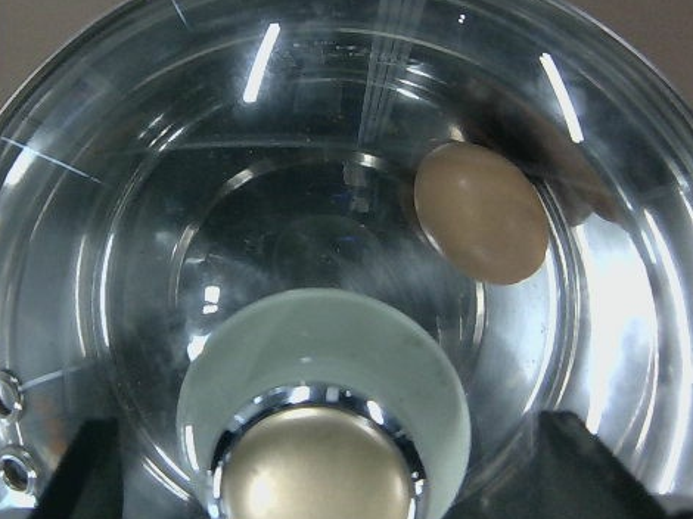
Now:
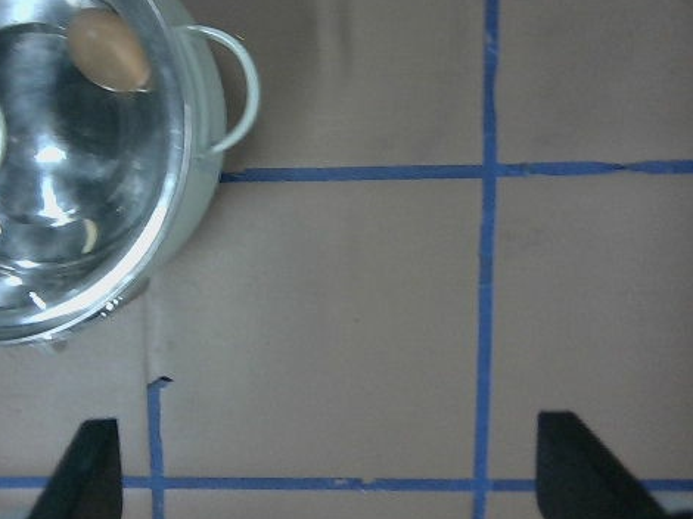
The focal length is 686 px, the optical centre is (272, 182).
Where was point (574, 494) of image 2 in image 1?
on the gripper
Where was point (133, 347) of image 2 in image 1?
out of view
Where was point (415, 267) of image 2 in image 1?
out of view
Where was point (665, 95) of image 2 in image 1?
out of view
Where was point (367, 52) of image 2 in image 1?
out of view
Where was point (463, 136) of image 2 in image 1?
out of view
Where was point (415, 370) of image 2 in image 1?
out of view
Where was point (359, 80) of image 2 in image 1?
out of view
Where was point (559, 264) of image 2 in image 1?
out of view
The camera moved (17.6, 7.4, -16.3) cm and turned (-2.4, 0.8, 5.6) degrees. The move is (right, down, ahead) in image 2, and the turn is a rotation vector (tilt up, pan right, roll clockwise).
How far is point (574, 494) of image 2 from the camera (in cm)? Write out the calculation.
In image 1: it moves with the camera, so can't triangulate
Depth: about 12.7 cm
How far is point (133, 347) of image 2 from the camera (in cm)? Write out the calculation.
In image 1: out of view, so can't triangulate
Depth: about 51.4 cm
